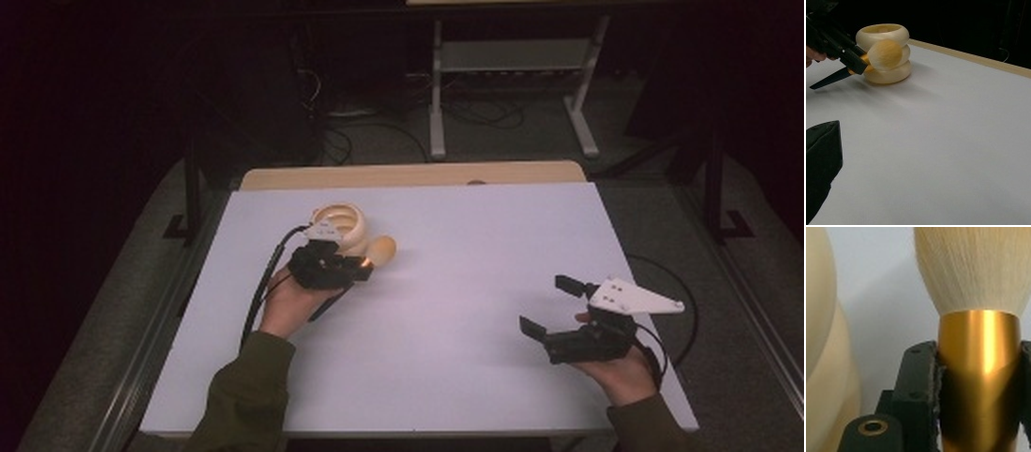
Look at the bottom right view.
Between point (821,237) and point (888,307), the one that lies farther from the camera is point (888,307).
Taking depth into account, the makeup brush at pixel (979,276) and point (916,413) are 35 mm apart.
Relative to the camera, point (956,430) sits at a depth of 85 mm.
